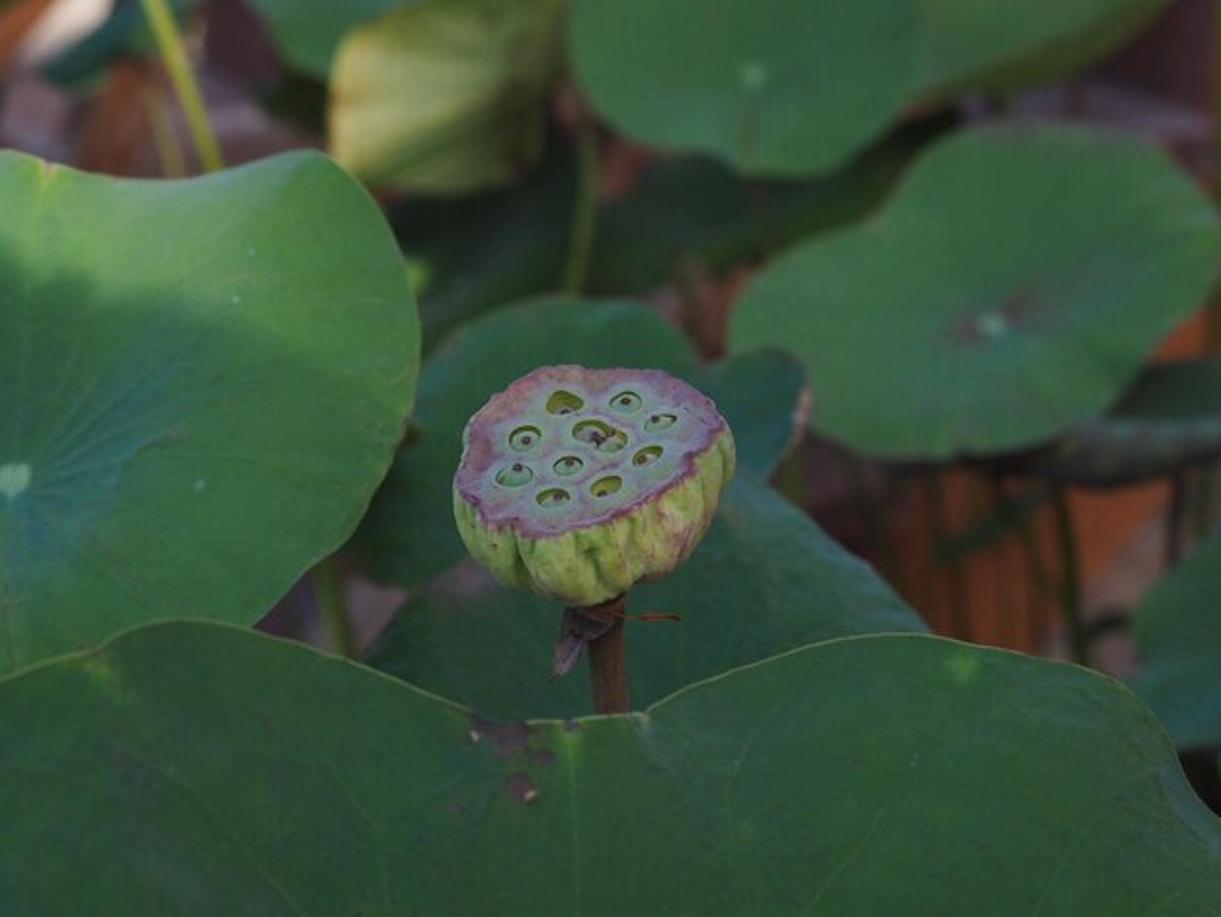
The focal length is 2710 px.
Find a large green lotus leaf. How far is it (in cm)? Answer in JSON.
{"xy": [712, 598], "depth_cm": 92.8}
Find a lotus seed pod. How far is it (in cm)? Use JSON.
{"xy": [590, 480], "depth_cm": 73.8}
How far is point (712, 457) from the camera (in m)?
0.740
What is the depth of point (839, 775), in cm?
77.1
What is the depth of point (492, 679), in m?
0.908
